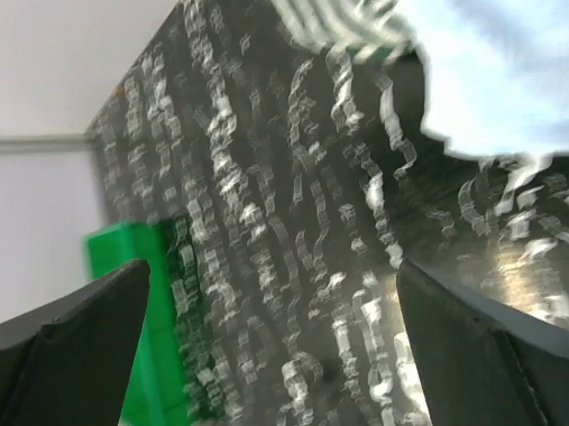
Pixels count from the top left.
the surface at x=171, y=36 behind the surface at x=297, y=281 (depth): 15.1 cm.
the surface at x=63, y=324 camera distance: 9.1 cm.
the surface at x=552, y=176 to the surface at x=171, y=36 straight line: 53.9 cm.
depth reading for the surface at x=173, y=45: 62.8 cm.
